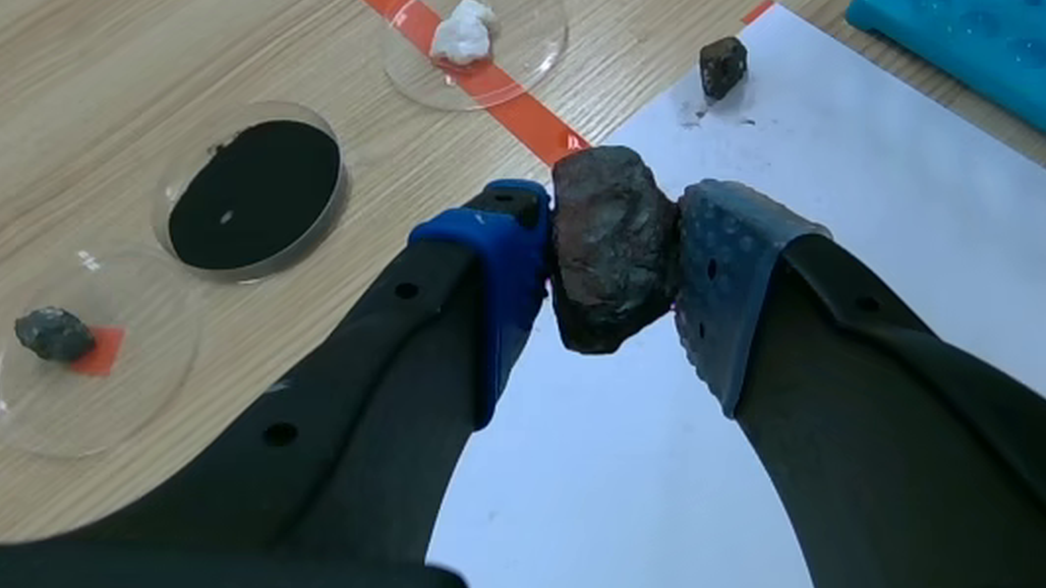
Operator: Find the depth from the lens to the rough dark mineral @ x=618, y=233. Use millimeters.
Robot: 135 mm
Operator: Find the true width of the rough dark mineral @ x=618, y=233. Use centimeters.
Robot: 2.2 cm
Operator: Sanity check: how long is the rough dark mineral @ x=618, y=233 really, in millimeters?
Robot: 37 mm
